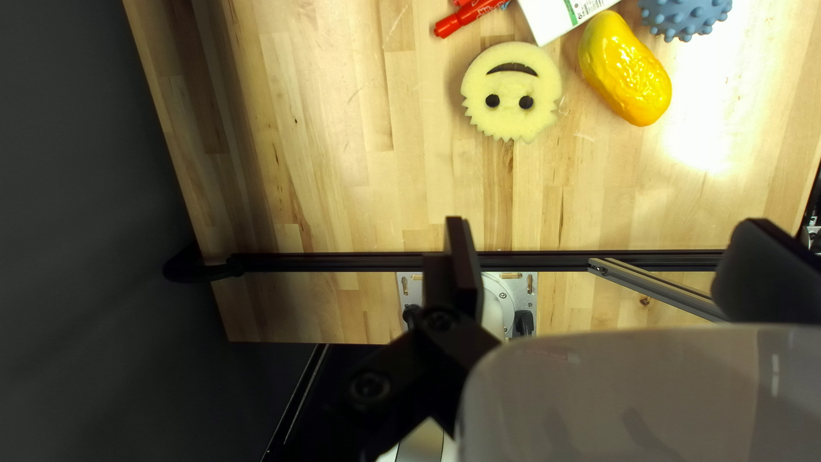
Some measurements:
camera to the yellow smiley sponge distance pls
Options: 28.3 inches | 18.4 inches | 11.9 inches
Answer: 18.4 inches
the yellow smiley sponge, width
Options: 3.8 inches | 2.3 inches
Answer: 3.8 inches
